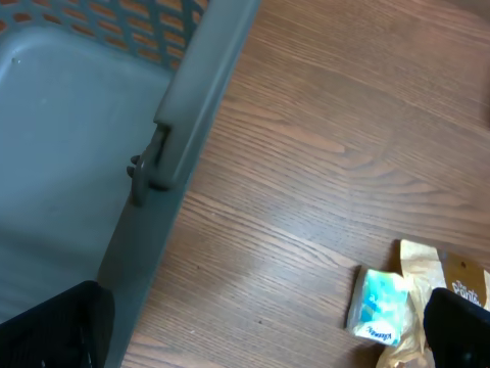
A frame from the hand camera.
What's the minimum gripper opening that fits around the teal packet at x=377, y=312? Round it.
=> 6 centimetres
